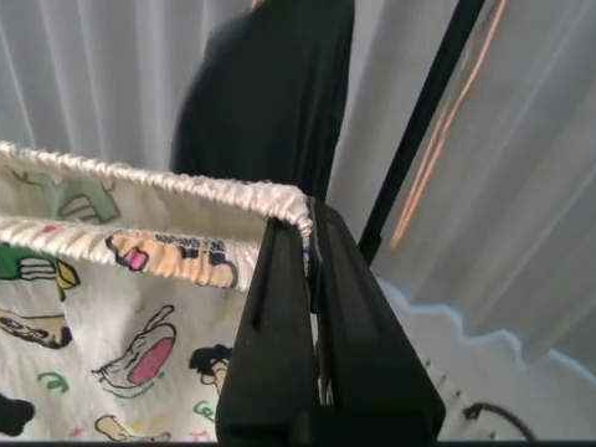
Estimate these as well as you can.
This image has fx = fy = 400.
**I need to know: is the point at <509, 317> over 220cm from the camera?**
Nope.

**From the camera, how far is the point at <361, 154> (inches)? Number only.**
44.3

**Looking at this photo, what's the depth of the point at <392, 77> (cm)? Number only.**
98.0

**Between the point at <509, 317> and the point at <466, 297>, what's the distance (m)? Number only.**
0.138

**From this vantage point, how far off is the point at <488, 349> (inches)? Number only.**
53.0

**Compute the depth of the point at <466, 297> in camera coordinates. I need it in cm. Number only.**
134.1

